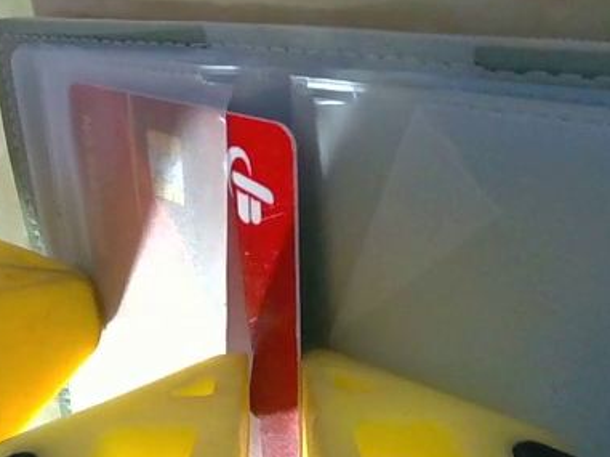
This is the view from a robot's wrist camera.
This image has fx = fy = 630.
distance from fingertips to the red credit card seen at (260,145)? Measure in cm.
4 centimetres
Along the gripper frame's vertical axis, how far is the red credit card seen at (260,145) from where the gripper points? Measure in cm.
4 centimetres up
